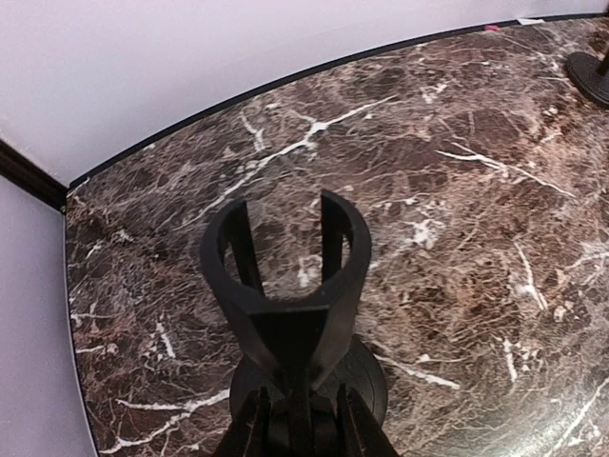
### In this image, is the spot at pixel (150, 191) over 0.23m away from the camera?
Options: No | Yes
Yes

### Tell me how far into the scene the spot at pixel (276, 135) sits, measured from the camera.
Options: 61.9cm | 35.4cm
35.4cm

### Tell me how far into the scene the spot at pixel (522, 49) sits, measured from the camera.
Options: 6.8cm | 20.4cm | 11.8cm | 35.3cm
35.3cm

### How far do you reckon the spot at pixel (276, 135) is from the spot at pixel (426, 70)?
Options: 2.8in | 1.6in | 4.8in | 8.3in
8.3in

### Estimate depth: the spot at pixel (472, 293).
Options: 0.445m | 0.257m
0.257m

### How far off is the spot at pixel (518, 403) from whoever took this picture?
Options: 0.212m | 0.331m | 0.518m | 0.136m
0.212m

